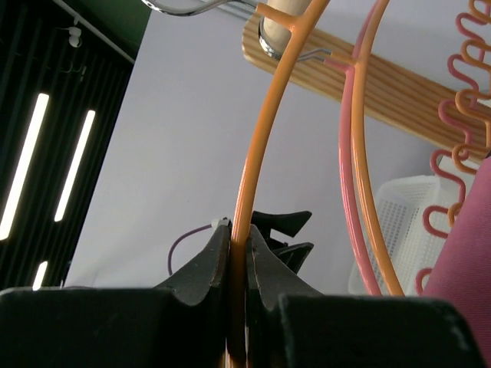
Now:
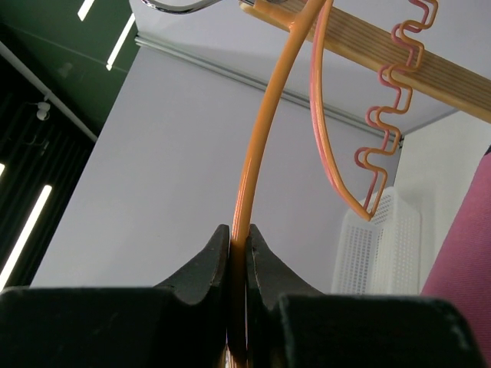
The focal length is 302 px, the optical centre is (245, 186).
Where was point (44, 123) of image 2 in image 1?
[78, 49]
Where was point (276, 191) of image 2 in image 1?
[307, 159]
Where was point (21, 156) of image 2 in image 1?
[62, 84]
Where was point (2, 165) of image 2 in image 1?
[46, 96]
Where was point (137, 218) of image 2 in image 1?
[166, 184]
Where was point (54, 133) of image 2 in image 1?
[90, 58]
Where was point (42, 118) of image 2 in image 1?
[75, 45]
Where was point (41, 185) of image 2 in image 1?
[84, 111]
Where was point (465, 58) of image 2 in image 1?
out of view
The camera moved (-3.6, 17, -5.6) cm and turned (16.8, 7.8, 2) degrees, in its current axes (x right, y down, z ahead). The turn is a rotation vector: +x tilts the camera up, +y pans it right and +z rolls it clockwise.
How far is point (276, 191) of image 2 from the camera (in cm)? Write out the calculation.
Match in image 1: (307, 159)
Lens distortion: small
Corrected for the turn = (307, 159) rotated by (-16.8, -7.8, -2) degrees = (266, 247)
Shift in y = 247 - 191 = 56 px
Pixels from centre = 247 - 186 = 61 px
Depth = (focal length * move down - pixels from centre * move ahead) / shift = (302 * 17 - 61 * (-5.6)) / 56 = (5134 - (-341.6)) / 56 = 5475.6 / 56 = 97.8 cm
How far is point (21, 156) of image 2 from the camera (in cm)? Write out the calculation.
Match in image 1: (62, 84)
Lens distortion: small
Corrected for the turn = (62, 84) rotated by (-16.8, -7.8, -2) degrees = (10, 178)
Shift in y = 178 - 156 = 22 px
Pixels from centre = 178 - 186 = -8 px
Depth = (focal length * move down - pixels from centre * move ahead) / shift = (302 * 17 - (-8) * (-5.6)) / 22 = (5134 - 44.8) / 22 = 5089.2 / 22 = 231.3 cm
